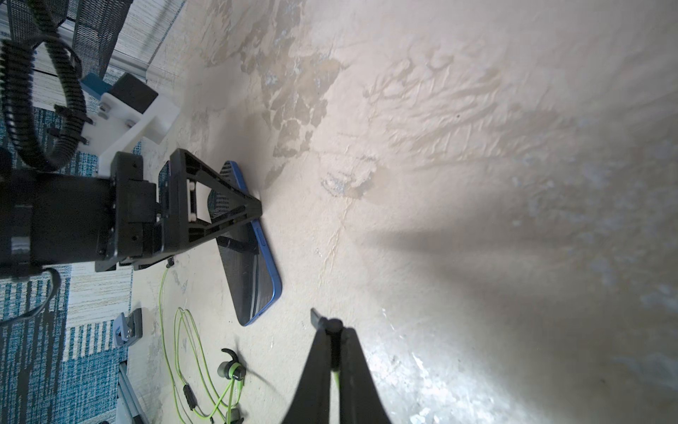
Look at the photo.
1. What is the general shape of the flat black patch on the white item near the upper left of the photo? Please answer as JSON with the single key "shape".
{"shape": "quadrilateral"}
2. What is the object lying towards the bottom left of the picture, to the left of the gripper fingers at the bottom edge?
It is a pair of green and black earphones with a cord.
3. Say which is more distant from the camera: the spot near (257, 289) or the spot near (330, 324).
Comparing the spot near (330, 324) and the spot near (257, 289), the more distant object is the spot near (257, 289).
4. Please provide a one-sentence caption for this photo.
Black robotic equipment extends over a pale, stained and worn surface.
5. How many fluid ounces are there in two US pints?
32 US fluid ounces
